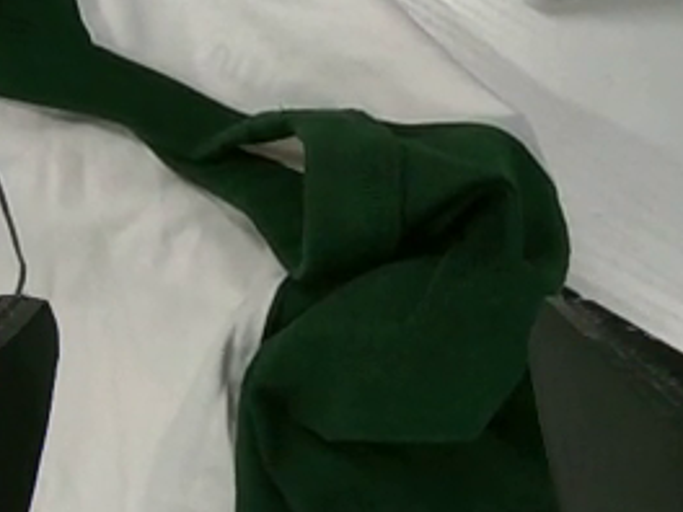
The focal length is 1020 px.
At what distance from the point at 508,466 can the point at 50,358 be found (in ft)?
0.66

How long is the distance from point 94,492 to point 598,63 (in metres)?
0.23

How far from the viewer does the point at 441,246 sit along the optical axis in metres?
0.27

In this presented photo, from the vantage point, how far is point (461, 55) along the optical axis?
13.79 inches

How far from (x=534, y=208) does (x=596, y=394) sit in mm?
162

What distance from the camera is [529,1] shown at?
0.35m

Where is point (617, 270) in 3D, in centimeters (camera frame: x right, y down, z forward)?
(9.2, 0.4, 34.8)

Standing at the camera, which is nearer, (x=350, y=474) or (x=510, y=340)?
(x=510, y=340)

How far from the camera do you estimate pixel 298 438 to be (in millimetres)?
307

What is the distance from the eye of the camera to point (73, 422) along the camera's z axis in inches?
13.78

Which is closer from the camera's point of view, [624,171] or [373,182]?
[373,182]

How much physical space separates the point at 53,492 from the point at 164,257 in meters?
0.09

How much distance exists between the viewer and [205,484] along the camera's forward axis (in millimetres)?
323

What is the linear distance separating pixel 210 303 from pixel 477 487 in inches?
4.03

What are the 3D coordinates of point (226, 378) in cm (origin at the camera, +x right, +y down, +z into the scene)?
(-3.6, 3.8, 31.9)

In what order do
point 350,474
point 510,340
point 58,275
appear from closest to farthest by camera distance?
1. point 510,340
2. point 350,474
3. point 58,275

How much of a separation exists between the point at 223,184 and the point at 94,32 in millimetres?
73

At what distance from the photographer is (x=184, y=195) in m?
0.34

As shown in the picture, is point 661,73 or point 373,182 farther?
point 661,73

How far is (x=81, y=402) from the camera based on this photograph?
349 millimetres

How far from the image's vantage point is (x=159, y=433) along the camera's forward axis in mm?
344

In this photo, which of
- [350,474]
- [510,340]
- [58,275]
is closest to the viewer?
[510,340]

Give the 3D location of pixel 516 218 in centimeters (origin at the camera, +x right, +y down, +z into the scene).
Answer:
(4.5, -1.0, 26.6)
